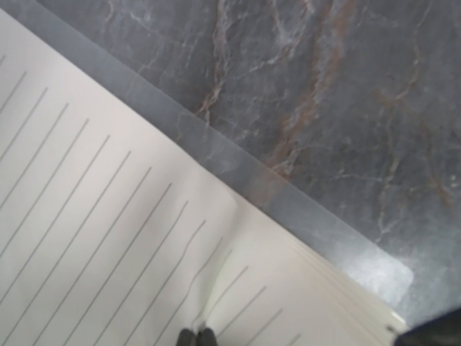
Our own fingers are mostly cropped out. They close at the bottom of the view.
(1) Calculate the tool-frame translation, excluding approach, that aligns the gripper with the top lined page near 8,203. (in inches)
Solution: In the gripper's frame, pointing the fingers straight at the top lined page near 8,203 calls for a shift of 2.5 in left and 1.4 in up.
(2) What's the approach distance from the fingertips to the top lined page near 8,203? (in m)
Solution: To be level with the top lined page near 8,203, the gripper must still advance 0.020 m.
